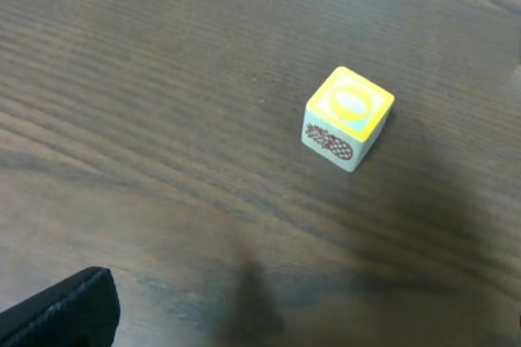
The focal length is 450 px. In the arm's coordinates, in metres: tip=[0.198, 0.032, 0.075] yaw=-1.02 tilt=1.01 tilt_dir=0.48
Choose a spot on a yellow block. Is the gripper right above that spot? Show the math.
Yellow block: at (350, 101)
Where the gripper would land: (288, 343)
Gap right in the image ≈ 0.022 m
Gap up in the image ≈ 0.092 m
Image right, in the arm's axes = (cos(yaw), sin(yaw)) = (cos(-1.02), sin(-1.02)) = (0.523, -0.852)
Image up, in the arm's axes = (-sin(yaw), cos(yaw)) = (0.852, 0.523)
Move = gap right * image right + gap up * image up = 0.022 * (0.523, -0.852) + 0.092 * (0.852, 0.523) = (0.090, 0.029) m
Target = tip + move = (0.198, 0.032) + (0.090, 0.029) = (0.288, 0.061) m
Length of the move = sqrt(0.090^2 + 0.029^2) = 0.095 m
Lined up (within 0.02 m)? 0.095 >= 0.02, so no
